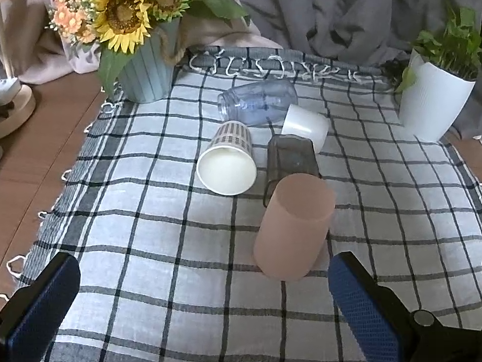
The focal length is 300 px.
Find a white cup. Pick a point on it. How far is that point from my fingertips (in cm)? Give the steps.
Where the fingertips would meet: at (203, 247), depth ≈ 13.1 cm
White cup: at (225, 166), depth ≈ 37.9 cm
Ahead = object depth - fingertip depth = 37.9 - 13.1 = 24.8 cm
Right of the fingertips ≈ 2.7 cm
Down from the fingertips ≈ -3.7 cm
Total distance = √(ahead² + right² + down²) = √(24.8² + 2.7² + (-3.7)²) = 25.2 cm
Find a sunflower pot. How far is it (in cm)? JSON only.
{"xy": [145, 79], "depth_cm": 52.9}
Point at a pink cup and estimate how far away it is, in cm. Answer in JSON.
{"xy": [296, 221], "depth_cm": 25.4}
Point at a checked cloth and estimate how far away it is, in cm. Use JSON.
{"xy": [175, 320], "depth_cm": 28.9}
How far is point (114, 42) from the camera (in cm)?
40.2
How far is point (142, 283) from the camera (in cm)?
31.9
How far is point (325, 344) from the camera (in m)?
0.259
